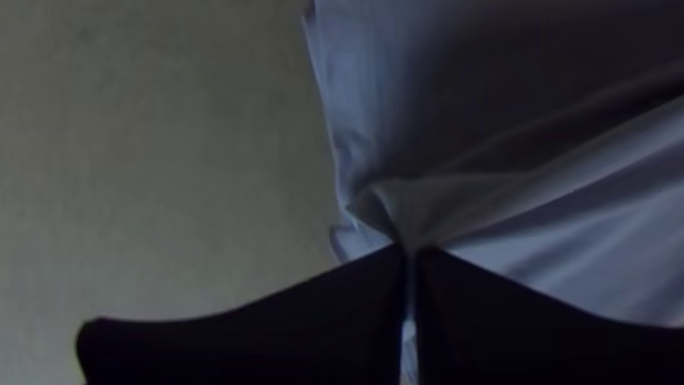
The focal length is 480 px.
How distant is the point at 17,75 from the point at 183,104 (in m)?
0.093

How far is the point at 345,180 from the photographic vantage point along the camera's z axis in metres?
0.183

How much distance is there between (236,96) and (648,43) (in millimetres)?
176

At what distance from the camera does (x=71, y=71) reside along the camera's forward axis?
0.598ft

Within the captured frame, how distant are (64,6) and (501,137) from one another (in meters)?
0.198

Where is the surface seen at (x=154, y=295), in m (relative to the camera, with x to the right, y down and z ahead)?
(-0.084, 0.047, 0.198)

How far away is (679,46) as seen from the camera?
0.168 meters

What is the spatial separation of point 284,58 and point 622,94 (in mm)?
140

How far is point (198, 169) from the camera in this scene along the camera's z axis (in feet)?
0.615

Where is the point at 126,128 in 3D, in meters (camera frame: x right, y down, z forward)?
(-0.091, -0.024, 0.185)

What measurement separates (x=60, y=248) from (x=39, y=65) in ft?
0.273

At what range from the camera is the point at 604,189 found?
0.576 ft

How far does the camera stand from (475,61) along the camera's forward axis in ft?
0.566

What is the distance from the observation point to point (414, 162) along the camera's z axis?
0.579ft

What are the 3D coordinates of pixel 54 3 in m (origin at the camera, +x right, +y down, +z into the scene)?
(-0.136, -0.080, 0.179)

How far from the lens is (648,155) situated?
0.173 m

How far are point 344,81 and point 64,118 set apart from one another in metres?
0.126

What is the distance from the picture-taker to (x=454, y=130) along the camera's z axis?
0.575 feet
